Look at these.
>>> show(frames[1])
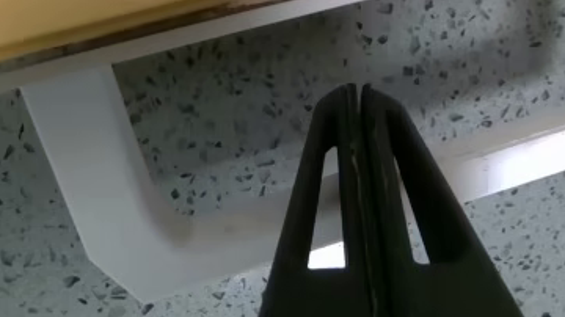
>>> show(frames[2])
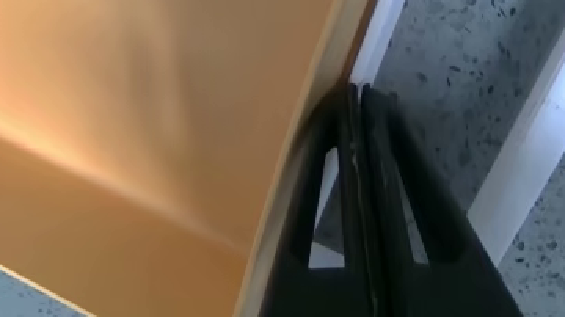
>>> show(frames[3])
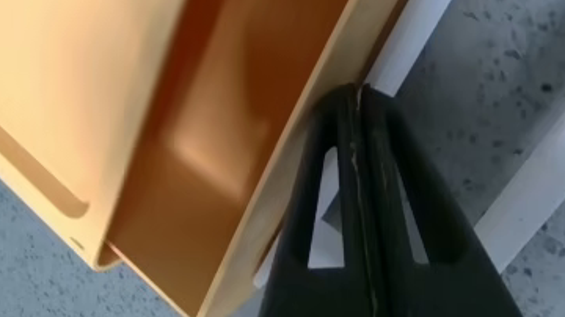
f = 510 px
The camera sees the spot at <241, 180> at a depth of 189 millimeters.
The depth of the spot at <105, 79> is 142 millimeters.
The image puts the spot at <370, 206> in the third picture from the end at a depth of 93 millimeters.
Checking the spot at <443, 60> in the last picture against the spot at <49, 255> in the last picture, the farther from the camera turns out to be the spot at <49, 255> in the last picture.
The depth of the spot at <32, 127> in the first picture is 141 millimeters.
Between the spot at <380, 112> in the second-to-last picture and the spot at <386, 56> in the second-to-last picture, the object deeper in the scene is the spot at <386, 56> in the second-to-last picture.
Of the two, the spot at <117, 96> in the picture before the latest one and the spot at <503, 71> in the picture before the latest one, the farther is the spot at <117, 96> in the picture before the latest one.
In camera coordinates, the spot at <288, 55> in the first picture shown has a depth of 145 millimeters.
